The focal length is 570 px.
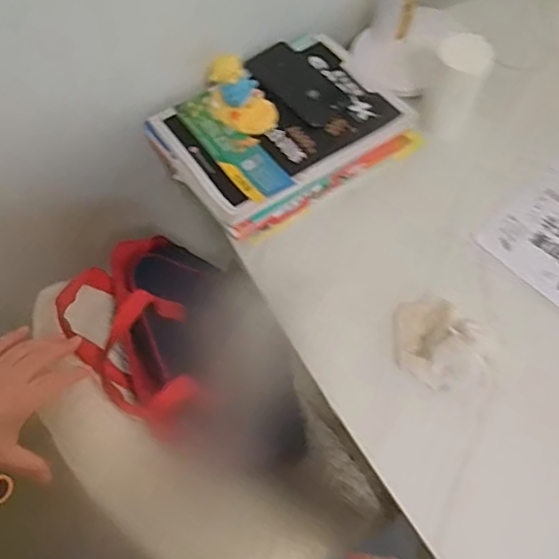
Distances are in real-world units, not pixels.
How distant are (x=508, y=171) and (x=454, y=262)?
0.18 metres

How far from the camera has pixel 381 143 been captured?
762 mm

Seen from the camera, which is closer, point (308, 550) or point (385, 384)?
point (308, 550)

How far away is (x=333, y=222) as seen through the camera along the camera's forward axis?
0.75 metres

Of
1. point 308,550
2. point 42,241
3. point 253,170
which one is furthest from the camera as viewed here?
point 42,241

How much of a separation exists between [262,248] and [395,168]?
23.1 centimetres

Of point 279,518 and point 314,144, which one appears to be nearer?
point 279,518

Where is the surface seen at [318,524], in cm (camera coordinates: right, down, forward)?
(4.5, 28.1, 66.1)

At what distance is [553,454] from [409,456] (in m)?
0.19

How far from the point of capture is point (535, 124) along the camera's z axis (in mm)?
833

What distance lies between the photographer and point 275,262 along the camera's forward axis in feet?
2.35

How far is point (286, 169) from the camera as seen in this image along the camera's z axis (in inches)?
28.50

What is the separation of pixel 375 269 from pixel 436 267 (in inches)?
3.25

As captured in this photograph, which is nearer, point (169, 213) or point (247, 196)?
point (247, 196)

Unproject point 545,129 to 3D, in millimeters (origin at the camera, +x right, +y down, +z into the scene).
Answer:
(386, -218, 832)

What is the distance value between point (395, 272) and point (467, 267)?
0.10 m

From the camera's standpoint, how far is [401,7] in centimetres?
84.2

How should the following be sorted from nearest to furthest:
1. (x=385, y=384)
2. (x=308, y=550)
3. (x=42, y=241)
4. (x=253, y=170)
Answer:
(x=308, y=550) < (x=385, y=384) < (x=253, y=170) < (x=42, y=241)

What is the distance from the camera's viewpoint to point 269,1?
0.82m

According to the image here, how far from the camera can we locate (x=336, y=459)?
882mm

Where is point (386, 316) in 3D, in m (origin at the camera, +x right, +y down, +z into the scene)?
(0.130, 0.045, 0.695)

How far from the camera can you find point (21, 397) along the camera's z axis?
48.2 cm

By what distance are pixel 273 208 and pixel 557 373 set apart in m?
0.39
